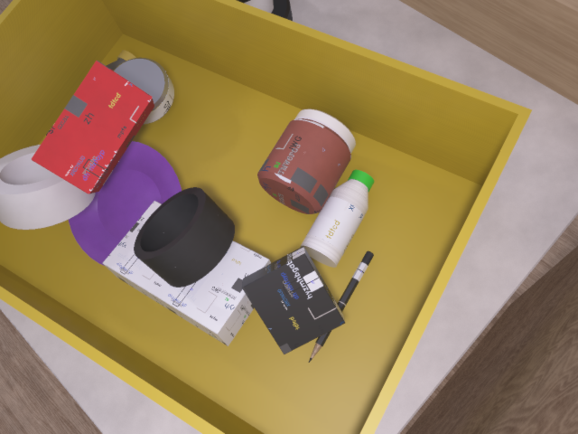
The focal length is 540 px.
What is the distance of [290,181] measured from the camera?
0.606m

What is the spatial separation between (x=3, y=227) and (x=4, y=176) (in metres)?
0.134

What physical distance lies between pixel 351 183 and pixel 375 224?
0.062 m

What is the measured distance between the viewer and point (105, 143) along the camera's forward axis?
54.6 cm

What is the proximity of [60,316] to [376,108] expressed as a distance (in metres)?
0.420

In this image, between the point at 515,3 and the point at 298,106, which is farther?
the point at 298,106

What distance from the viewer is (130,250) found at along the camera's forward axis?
0.617m

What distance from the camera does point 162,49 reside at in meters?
0.810

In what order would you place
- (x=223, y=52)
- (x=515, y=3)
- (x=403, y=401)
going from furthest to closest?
(x=223, y=52)
(x=515, y=3)
(x=403, y=401)

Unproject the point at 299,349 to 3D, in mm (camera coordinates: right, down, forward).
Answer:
(12, 154, 627)

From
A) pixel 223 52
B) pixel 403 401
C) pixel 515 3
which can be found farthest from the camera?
pixel 223 52

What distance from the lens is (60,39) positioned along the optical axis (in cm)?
73.7

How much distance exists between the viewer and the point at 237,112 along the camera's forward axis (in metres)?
0.756

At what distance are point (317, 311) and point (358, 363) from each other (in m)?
0.104

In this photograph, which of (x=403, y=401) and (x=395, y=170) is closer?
(x=403, y=401)

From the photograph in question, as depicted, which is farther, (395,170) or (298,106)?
(298,106)

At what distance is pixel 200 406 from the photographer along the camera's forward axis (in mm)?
515

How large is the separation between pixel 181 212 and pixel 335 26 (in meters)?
0.386

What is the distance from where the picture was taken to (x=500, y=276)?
0.628 m

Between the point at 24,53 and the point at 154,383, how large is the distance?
47.1 centimetres

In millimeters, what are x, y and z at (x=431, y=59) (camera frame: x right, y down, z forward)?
(197, -218, 747)

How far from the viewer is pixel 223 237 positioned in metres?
0.537

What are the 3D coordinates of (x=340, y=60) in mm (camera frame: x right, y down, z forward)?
(57, -171, 589)
